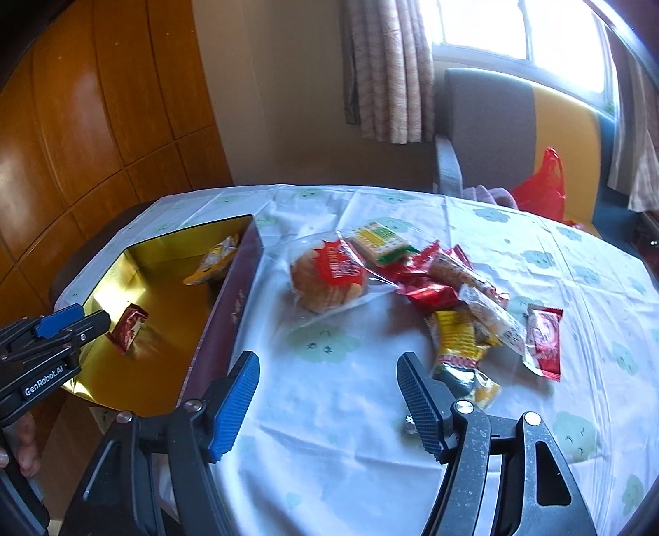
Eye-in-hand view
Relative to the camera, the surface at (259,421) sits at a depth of 0.177 m.
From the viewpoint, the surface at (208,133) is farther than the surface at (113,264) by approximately 1.062 m.
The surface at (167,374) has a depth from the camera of 0.217 m.
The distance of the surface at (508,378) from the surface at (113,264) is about 0.558 m.
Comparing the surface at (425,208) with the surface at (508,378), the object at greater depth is the surface at (425,208).
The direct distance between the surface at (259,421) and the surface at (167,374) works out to 0.123 m.
